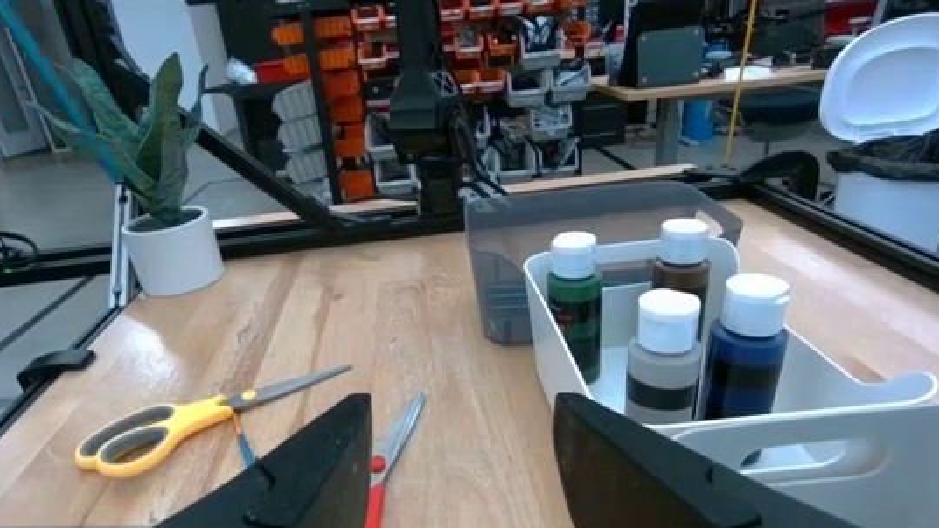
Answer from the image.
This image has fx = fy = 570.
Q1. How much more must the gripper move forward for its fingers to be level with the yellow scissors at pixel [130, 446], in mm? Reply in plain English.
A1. Along the tool axis, the yellow scissors at pixel [130, 446] sits beyond the tool tip by 223mm.

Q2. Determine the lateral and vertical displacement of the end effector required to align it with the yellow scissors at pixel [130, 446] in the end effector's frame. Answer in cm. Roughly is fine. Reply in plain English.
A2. Aligning the claw with the yellow scissors at pixel [130, 446] in the end effector's frame takes 19cm to the left and 16cm down.

